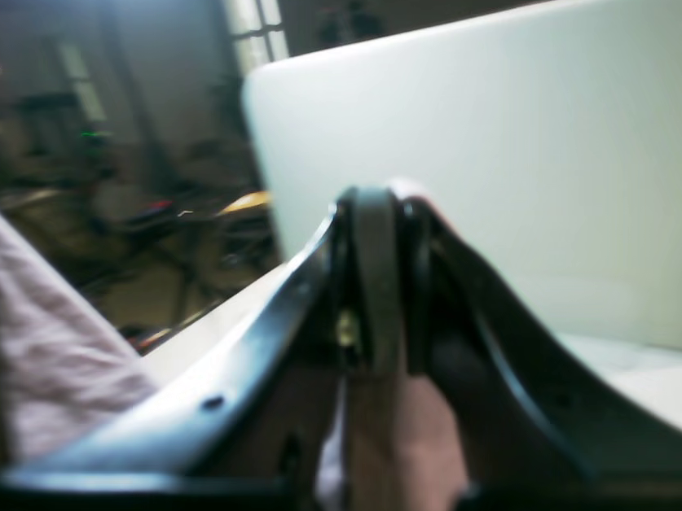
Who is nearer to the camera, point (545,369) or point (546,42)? point (545,369)
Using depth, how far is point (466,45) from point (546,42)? about 0.094 m
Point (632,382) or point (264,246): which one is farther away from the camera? point (264,246)
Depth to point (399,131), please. about 0.626 m
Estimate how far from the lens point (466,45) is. about 0.525 m
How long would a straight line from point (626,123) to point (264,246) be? about 0.851 m
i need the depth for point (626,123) about 0.464 m
